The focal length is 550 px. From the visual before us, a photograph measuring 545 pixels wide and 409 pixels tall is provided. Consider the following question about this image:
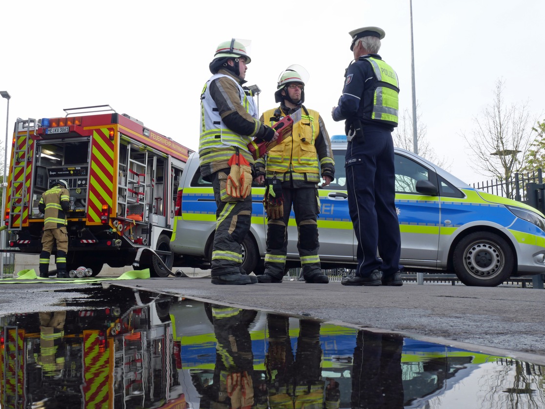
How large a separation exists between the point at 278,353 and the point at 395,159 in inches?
236

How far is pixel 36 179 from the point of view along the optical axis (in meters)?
10.3

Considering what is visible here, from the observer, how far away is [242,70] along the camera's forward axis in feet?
17.2

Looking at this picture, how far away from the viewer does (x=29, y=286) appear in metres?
5.19

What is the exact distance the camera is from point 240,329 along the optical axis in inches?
66.3

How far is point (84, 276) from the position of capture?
33.4ft

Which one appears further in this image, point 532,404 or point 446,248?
point 446,248

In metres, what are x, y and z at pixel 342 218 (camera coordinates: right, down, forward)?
(0.86, 0.17, 6.80)

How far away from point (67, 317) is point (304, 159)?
3972mm

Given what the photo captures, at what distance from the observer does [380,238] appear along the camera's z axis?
518 cm

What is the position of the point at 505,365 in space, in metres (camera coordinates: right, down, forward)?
(0.46, 0.32, 1.10)

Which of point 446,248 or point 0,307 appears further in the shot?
point 446,248

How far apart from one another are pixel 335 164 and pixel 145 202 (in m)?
5.12

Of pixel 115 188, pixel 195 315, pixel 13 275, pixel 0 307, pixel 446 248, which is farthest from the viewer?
pixel 13 275

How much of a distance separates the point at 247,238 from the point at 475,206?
282cm

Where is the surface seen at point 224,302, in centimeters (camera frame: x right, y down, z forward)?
(-23, 47, 269)

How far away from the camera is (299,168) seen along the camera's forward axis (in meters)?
5.79

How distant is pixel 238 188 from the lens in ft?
15.5

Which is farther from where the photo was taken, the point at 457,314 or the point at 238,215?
the point at 238,215

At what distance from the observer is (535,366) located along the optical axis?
109 centimetres

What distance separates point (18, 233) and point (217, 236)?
6.77m

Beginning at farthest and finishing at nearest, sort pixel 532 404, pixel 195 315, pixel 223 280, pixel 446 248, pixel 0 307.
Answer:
1. pixel 446 248
2. pixel 223 280
3. pixel 0 307
4. pixel 195 315
5. pixel 532 404

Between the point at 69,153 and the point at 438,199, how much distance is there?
721 centimetres
